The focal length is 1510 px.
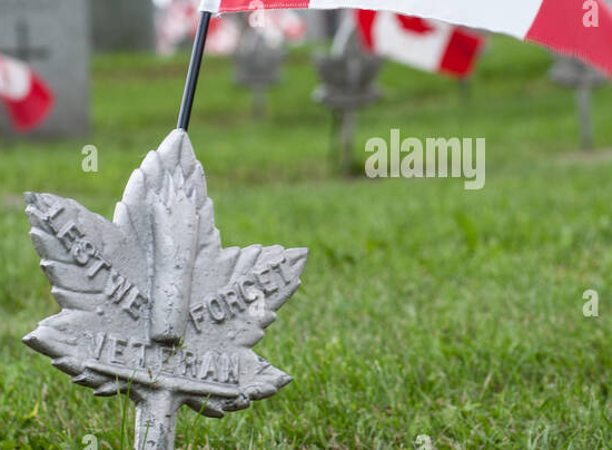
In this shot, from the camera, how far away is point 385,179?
9.36 meters

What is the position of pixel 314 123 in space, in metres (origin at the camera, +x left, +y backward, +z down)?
(-0.08, -14.26, -0.96)

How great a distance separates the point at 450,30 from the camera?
26.6 ft

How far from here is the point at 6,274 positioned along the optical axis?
19.0 ft

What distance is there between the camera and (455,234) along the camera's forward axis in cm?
645

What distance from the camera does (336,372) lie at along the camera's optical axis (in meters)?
4.02

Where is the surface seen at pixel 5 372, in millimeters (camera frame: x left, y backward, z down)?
(810, -4166, 398)

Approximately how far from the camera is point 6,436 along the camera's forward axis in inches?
141

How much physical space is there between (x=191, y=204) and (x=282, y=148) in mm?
8943

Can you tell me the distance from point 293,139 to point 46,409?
8.75m

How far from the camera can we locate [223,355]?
2.82 meters

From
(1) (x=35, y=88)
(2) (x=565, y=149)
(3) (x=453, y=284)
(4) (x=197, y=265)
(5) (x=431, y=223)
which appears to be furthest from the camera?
(2) (x=565, y=149)

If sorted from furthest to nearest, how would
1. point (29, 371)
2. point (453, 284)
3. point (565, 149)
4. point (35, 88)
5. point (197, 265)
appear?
point (565, 149) > point (35, 88) > point (453, 284) > point (29, 371) > point (197, 265)

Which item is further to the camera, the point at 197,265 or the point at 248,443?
the point at 248,443

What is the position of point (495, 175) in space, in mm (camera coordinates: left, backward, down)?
(-1167, -9247, -305)

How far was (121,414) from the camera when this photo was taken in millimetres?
3313

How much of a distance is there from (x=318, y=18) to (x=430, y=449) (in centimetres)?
2904

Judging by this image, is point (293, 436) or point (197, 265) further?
point (293, 436)

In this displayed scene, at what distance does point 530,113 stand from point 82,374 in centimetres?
1121

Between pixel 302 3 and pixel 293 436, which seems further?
pixel 293 436

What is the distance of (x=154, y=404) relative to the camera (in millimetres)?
2809

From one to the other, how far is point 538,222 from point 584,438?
3210 mm

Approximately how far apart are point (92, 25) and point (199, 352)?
23.1 metres
